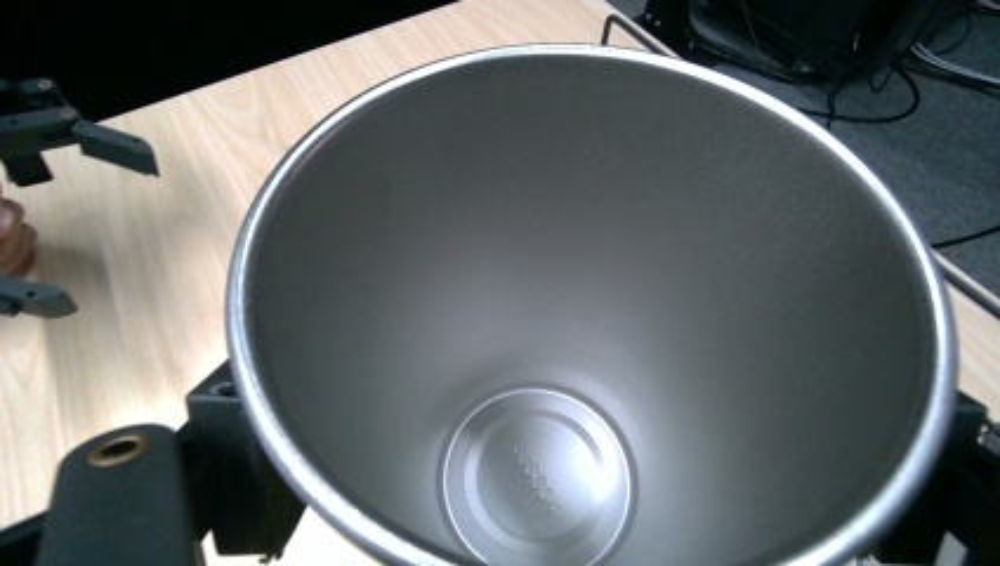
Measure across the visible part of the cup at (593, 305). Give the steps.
Physical size: about 7.0 cm
Opposite edges: (229, 305), (949, 305)
Apparent size = 949 - 229 = 720 px
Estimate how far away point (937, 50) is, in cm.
150.4
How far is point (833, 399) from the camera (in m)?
0.061
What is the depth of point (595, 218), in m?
0.095
